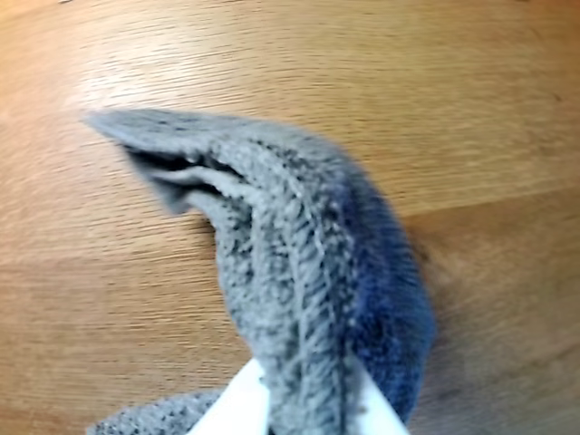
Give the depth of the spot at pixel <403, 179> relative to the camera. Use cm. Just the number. 15.9
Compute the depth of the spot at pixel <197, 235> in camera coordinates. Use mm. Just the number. 155
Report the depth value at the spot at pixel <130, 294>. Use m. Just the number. 0.149
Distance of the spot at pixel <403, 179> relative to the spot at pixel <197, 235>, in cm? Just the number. 8.3
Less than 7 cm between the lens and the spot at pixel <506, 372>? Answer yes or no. No
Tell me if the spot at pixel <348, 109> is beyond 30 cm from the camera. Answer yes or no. No
